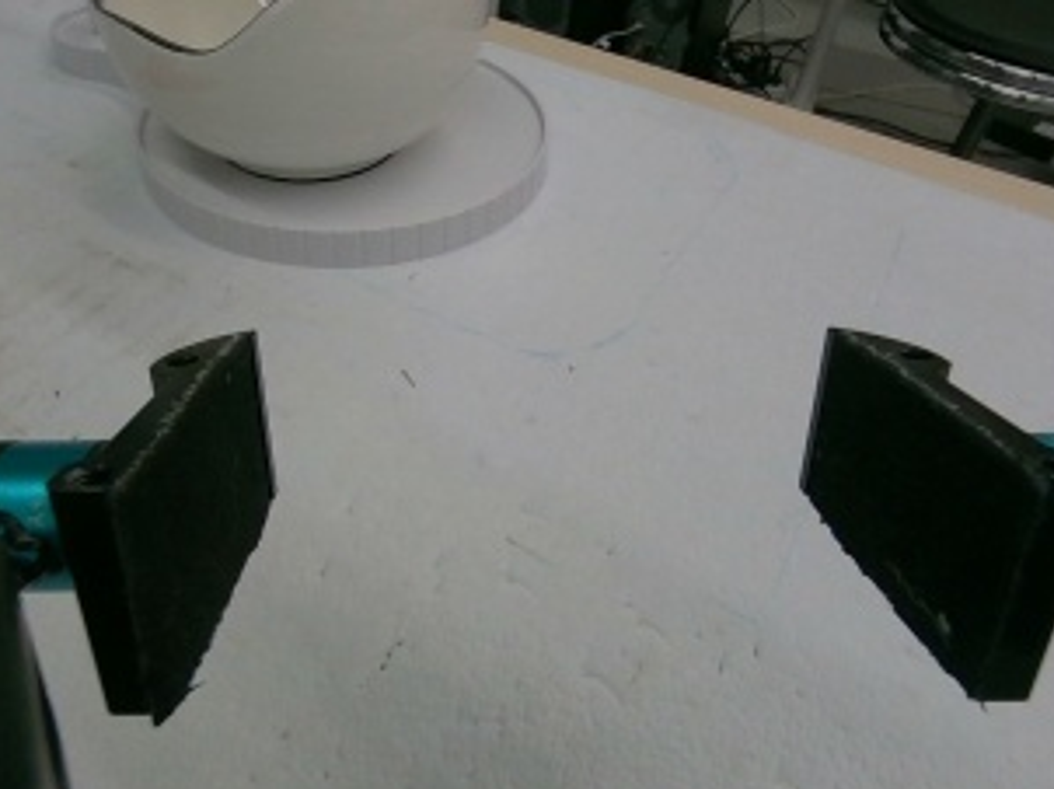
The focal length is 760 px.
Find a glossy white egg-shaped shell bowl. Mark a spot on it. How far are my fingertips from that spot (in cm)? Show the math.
Where the fingertips would meet: at (537, 462), depth ≈ 11.2 cm
Glossy white egg-shaped shell bowl: at (301, 85), depth ≈ 23.0 cm
Ahead = object depth - fingertip depth = 23.0 - 11.2 = 11.8 cm
Right of the fingertips ≈ -6.2 cm
Down from the fingertips ≈ -10.8 cm
Straight-line distance = sqrt(ahead^2 + right^2 + down^2) = sqrt(11.8^2 + (-6.2)^2 + (-10.8)^2) = 17.2 cm
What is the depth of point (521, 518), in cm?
20.3
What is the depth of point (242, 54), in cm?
22.0
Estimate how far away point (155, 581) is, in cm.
7.7
